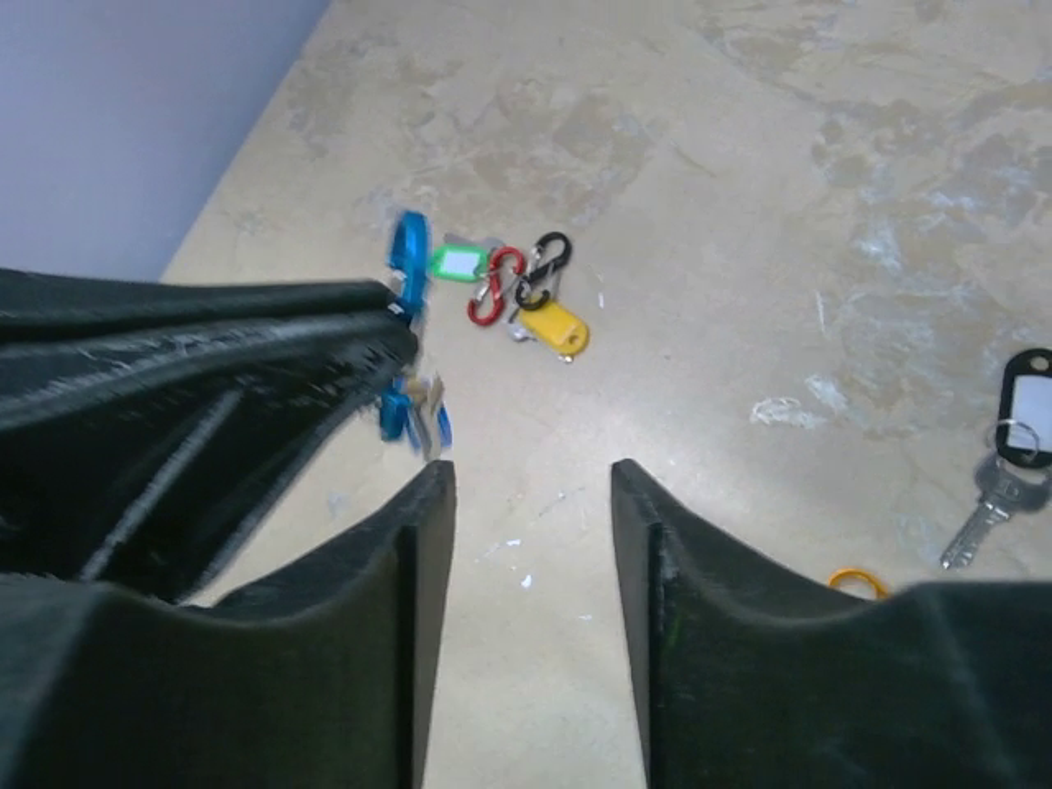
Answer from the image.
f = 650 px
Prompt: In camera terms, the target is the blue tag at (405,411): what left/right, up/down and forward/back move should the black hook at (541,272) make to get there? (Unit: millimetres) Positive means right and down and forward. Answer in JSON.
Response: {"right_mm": -32, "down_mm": 78, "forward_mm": -232}

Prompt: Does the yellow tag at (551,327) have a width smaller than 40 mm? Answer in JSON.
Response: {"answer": true}

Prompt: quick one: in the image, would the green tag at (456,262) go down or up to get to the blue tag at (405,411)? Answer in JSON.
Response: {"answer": "down"}

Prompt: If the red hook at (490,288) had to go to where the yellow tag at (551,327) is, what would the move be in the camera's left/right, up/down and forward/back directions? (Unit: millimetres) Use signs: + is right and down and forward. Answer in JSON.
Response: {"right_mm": 37, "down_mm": 28, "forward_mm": -31}

